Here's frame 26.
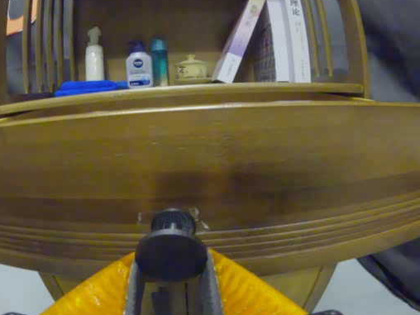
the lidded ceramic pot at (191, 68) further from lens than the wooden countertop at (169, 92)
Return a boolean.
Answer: True
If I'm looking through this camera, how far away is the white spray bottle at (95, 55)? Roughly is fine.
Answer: 0.55 meters.
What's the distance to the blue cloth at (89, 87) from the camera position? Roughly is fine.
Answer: Somewhere near 0.49 meters.
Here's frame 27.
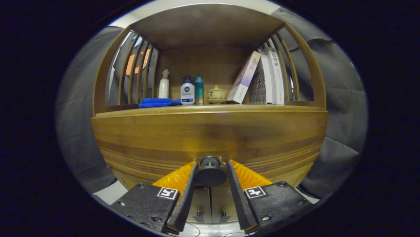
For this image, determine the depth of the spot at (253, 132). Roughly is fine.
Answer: Depth: 0.13 meters.
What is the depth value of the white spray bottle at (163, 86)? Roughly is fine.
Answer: Approximately 0.41 meters.
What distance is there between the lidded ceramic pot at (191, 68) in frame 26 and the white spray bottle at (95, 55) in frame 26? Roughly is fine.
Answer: Approximately 0.24 meters.
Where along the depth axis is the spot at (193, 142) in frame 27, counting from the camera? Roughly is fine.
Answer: Looks like 0.13 meters.
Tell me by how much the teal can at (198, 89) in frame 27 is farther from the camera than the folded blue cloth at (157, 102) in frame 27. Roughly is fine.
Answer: About 0.11 meters further away.
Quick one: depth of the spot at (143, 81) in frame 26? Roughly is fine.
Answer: It's about 0.59 meters away.
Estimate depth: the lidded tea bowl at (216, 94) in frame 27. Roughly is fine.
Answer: I'd say 0.39 meters.
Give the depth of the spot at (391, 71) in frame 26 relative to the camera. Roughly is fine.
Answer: About 0.75 meters.
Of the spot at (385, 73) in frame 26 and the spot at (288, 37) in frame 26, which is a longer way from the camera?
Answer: The spot at (385, 73) in frame 26 sits farther back.
